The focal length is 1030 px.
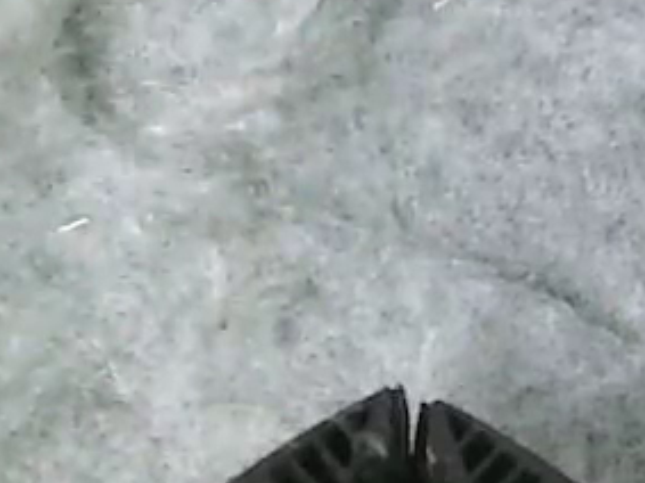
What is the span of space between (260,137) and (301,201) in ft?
0.039

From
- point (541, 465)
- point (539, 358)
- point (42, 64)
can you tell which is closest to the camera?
point (541, 465)

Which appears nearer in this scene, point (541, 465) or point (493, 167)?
point (541, 465)

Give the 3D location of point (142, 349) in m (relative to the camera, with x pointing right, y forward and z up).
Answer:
(-0.025, 0.152, -0.015)

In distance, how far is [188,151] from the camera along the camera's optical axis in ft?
0.515

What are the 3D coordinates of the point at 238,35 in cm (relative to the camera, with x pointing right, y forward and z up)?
(-1.3, 15.9, 3.1)

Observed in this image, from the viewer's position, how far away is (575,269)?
0.139 meters

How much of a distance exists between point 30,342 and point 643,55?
0.319 ft

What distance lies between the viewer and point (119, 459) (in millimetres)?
149

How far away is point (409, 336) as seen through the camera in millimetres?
142

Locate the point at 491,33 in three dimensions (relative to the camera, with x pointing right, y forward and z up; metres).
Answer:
(0.024, 0.149, 0.030)

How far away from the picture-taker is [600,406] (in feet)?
0.439

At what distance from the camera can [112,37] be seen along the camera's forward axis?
164mm

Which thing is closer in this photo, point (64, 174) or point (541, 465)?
point (541, 465)

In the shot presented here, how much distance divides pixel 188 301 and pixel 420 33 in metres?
0.052

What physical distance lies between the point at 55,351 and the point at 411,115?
6.2cm

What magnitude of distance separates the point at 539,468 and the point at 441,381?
3.3 cm

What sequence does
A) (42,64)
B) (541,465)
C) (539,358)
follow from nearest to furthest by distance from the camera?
(541,465), (539,358), (42,64)

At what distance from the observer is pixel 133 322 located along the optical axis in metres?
0.153

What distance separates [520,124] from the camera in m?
0.145

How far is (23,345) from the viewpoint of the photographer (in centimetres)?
15.7

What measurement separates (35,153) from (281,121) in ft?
0.125
